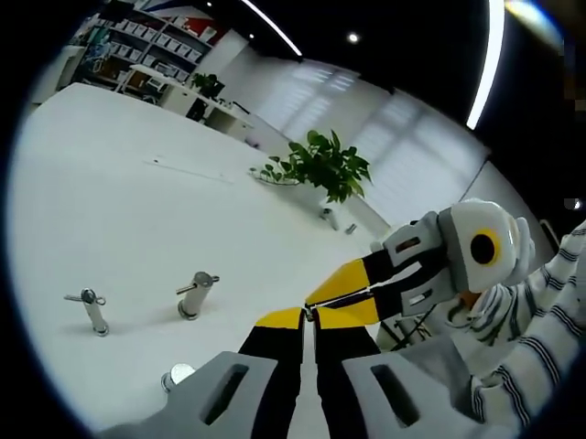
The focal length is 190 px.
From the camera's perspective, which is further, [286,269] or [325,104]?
[325,104]

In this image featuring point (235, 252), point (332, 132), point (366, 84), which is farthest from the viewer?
point (366, 84)

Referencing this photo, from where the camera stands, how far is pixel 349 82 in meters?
2.708

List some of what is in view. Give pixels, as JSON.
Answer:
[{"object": "cotter pin", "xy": [74, 296]}]

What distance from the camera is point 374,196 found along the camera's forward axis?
241.3 cm

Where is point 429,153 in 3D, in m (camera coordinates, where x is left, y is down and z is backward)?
(-1.649, -0.939, -2.090)

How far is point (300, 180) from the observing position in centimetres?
76.4

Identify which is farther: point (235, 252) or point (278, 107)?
point (278, 107)

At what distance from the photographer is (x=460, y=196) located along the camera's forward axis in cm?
188.9

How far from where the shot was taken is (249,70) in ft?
13.074

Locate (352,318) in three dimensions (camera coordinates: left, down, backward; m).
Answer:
(-0.024, 0.049, -0.090)

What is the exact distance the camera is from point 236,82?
158.35 inches

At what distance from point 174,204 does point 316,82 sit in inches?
150.98

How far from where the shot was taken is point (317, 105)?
2949 millimetres

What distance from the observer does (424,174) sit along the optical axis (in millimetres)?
2126

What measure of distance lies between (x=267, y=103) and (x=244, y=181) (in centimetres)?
377.5

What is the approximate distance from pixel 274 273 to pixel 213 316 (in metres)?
0.169

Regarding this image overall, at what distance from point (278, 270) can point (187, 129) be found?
2.292 feet
